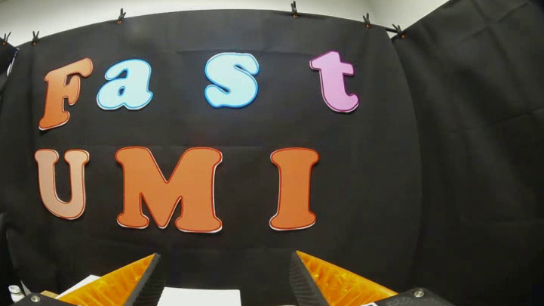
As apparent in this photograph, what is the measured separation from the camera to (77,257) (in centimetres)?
62.0

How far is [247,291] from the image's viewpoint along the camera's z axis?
0.69m

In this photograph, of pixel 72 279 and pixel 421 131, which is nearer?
pixel 72 279

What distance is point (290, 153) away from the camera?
0.79 meters

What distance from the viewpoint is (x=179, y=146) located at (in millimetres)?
742

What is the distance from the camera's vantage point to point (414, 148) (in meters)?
0.89

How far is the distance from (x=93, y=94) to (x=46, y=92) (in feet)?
0.93

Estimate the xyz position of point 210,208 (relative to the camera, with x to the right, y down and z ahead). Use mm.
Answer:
(-184, 196, 718)

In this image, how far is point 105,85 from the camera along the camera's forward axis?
743 millimetres

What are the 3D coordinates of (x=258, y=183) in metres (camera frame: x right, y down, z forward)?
(-0.040, 0.106, 0.756)

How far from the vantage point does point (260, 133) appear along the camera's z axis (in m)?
0.79

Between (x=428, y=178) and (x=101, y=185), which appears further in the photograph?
(x=428, y=178)

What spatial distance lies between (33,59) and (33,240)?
1.01 metres

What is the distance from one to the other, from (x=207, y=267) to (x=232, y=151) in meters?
0.43

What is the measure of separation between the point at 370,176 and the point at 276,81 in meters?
0.50

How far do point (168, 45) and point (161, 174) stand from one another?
568 mm

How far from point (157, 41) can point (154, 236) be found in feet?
2.73

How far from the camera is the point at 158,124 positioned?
74.6 cm

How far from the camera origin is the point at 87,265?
620mm

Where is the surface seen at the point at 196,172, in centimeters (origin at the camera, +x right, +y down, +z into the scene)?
(-23.0, 7.0, 73.0)

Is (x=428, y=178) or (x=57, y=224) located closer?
(x=57, y=224)
